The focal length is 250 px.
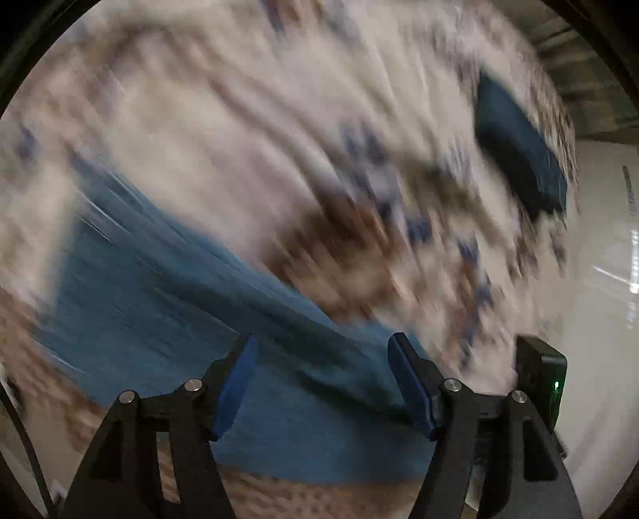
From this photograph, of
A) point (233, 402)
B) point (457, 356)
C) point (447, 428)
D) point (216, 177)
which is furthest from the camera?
point (457, 356)

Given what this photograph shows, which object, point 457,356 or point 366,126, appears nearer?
point 366,126

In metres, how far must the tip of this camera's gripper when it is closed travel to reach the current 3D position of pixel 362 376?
0.109

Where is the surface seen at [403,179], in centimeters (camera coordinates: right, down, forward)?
(9.0, -9.6, 22.6)

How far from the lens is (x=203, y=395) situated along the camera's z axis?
68mm

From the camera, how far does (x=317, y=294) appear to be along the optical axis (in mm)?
196

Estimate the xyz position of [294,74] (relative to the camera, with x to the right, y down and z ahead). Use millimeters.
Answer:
(-20, -184, 170)

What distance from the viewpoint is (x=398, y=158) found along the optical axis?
0.722 ft

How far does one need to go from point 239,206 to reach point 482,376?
0.478m

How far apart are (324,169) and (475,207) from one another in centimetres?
23.0

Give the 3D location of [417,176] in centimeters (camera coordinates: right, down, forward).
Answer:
(10.9, -10.3, 23.2)

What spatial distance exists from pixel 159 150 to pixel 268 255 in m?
0.127

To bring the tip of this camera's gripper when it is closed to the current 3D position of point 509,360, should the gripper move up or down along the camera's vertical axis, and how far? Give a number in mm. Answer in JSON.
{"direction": "down", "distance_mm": 156}

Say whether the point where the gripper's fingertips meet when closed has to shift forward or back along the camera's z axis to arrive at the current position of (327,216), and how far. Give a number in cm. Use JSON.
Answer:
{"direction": "forward", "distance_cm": 6.4}

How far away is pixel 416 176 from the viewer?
23.2 centimetres

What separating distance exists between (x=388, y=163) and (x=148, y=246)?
22.8 cm

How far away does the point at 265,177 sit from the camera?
0.583 ft

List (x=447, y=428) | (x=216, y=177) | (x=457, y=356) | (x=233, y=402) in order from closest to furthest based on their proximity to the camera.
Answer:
(x=447, y=428) < (x=233, y=402) < (x=216, y=177) < (x=457, y=356)

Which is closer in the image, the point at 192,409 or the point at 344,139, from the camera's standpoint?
the point at 192,409

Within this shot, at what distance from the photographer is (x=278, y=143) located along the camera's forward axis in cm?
17.7

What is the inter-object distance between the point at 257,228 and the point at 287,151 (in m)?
0.069

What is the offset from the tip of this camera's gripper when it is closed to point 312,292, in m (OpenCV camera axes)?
(-0.002, -0.019, 0.065)

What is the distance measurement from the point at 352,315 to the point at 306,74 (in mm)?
230

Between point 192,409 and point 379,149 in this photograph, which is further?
point 379,149

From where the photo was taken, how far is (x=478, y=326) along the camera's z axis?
321 millimetres

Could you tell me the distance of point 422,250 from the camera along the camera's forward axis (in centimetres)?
25.0

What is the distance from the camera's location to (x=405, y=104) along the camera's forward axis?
0.715 feet
